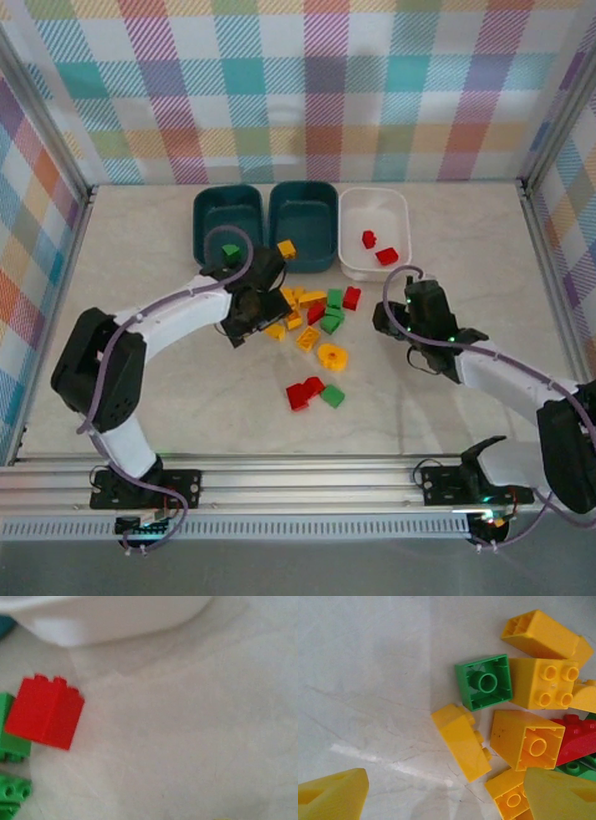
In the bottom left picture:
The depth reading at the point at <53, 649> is 22 centimetres.
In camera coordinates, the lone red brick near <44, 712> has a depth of 17 centimetres.
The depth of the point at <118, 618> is 17 centimetres.
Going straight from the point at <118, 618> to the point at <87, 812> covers 12 centimetres.
